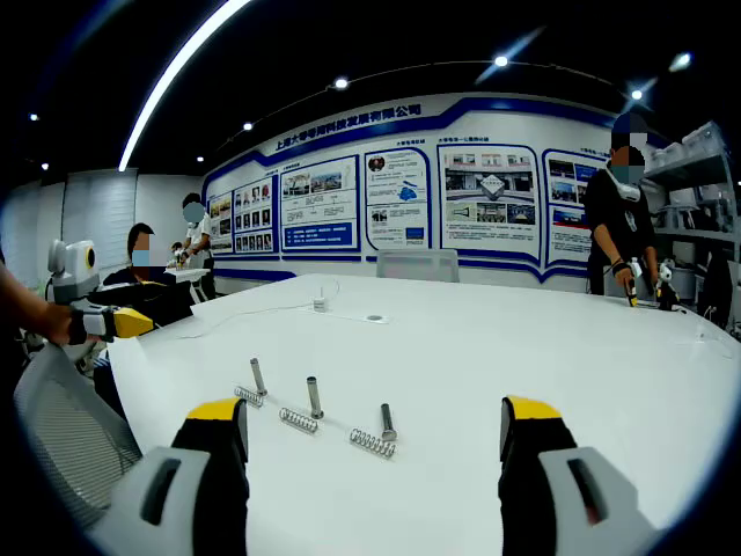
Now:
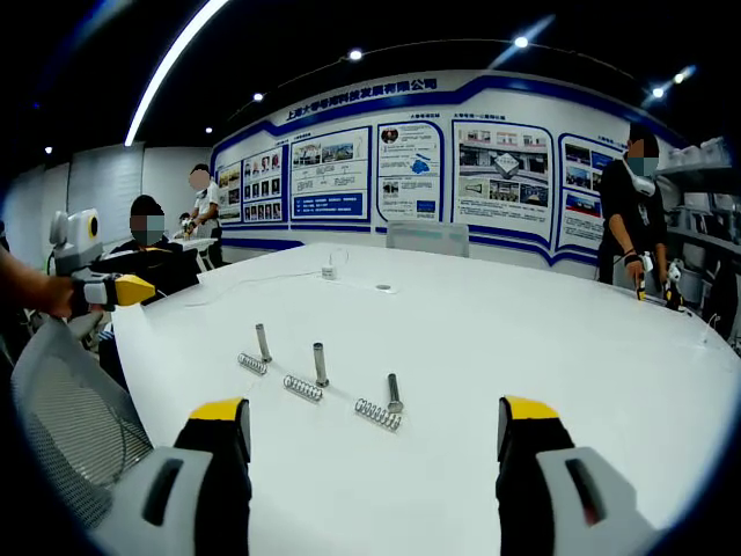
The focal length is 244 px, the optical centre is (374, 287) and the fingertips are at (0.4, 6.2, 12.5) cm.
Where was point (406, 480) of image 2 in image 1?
[403, 502]
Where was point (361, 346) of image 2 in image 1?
[354, 378]
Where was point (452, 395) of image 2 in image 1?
[444, 420]
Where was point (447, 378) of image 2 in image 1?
[439, 404]
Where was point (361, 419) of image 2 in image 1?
[356, 448]
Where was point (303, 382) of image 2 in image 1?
[299, 415]
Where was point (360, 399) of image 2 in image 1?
[354, 429]
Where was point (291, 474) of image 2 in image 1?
[290, 501]
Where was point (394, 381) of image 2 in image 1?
[387, 411]
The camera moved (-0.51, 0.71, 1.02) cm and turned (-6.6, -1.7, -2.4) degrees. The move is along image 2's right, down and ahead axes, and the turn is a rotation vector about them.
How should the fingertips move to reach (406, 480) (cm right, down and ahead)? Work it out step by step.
Match in image 1: (403, 502)
Lens distortion: too large to triangulate
Depth by eye ≈ 15.8 cm
Right of the camera ≈ 2.7 cm
Down from the camera ≈ 16.3 cm
From the fingertips = (right, down, depth) - fingertips = (2.7, 16.3, 15.8) - (0.4, 6.2, 12.5) = (2.3, 10.1, 3.3) cm
Between the fingers? no
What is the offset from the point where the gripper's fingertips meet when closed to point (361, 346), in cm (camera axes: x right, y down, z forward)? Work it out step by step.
Match in image 1: (354, 378)
Lens distortion: small
With the camera's turn undone = (354, 378) rotated by (6.6, 1.7, 2.4) degrees = (359, 346)
Shift in x = 359 - 361 = -2 px, too small to triangulate
Depth by eye ≈ 36.8 cm
Right of the camera ≈ -2.0 cm
Down from the camera ≈ 9.2 cm
From the fingertips = (right, down, depth) - fingertips = (-2.0, 9.2, 36.8) - (0.4, 6.2, 12.5) = (-2.4, 3.0, 24.3) cm
Between the fingers? no
